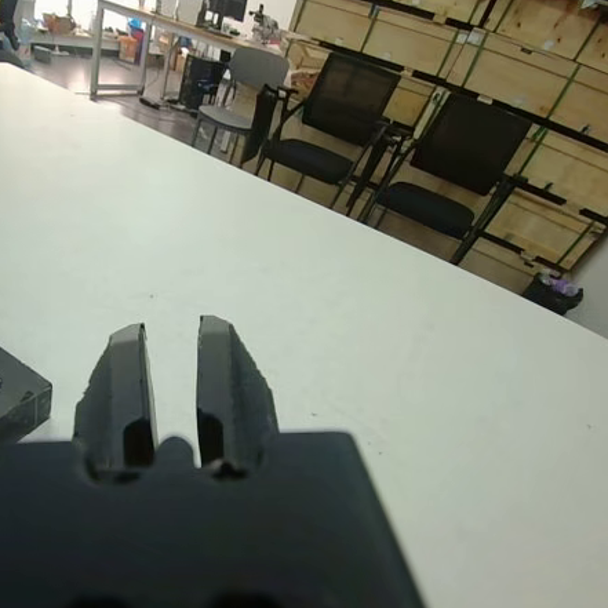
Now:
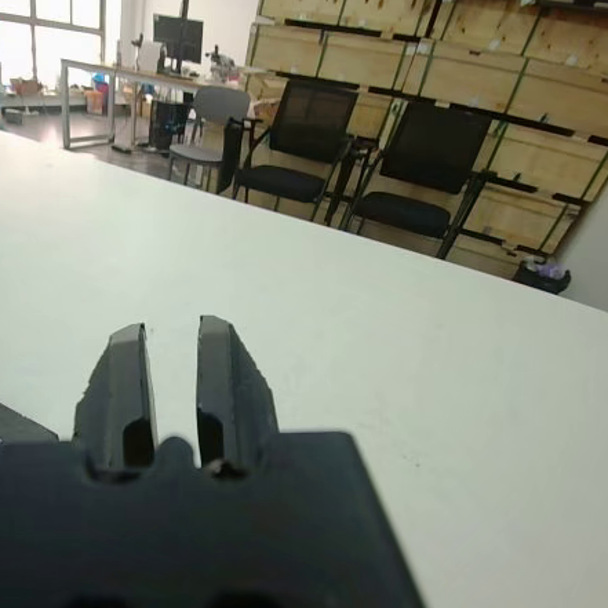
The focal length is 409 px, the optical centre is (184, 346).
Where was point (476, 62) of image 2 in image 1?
[526, 61]
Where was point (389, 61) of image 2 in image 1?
[438, 46]
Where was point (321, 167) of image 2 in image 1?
[352, 149]
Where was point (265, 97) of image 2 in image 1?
[304, 66]
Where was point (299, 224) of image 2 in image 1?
[318, 209]
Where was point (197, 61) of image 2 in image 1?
[240, 18]
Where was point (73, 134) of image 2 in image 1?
[102, 81]
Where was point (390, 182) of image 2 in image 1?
[419, 174]
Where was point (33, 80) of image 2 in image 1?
[67, 18]
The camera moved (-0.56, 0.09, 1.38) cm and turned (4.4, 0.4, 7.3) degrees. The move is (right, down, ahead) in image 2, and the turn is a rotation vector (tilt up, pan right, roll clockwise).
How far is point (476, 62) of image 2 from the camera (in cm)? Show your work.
Match in image 1: (526, 61)
Lens distortion: too large to triangulate
Depth by eye: about 190.5 cm
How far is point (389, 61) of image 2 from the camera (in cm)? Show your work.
Match in image 1: (438, 46)
Lens distortion: small
Corrected for the turn = (438, 46) rotated by (-4.4, -0.4, -7.3) degrees = (385, 65)
Shift in x = 385 - 389 = -4 px, too small to triangulate
Depth by eye: about 208.4 cm
